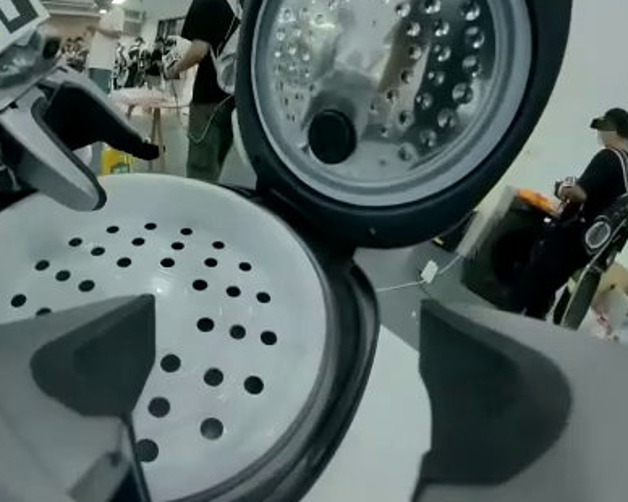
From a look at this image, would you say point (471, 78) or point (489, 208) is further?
point (489, 208)

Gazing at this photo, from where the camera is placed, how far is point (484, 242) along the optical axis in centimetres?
187.2

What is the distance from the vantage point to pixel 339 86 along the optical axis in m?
0.164

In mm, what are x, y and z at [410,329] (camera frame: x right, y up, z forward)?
(567, -479, 1457)

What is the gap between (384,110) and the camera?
0.155 meters

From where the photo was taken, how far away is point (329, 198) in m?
0.196

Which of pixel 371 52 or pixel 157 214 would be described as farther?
pixel 157 214

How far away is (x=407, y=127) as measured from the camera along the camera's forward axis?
15.1 centimetres

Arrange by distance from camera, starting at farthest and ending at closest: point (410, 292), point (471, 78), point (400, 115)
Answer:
point (410, 292)
point (400, 115)
point (471, 78)

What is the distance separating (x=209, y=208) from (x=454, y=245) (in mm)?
2576

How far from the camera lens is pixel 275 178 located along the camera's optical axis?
220 mm

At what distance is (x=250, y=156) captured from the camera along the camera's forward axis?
0.760ft

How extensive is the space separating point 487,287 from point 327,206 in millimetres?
2170

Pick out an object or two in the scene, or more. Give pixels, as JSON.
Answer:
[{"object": "tray", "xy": [123, 261]}]

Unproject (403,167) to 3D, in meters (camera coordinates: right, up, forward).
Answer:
(0.065, 0.056, 0.161)

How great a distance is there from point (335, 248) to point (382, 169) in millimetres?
76

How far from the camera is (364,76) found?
0.150m

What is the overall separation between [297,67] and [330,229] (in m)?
0.147
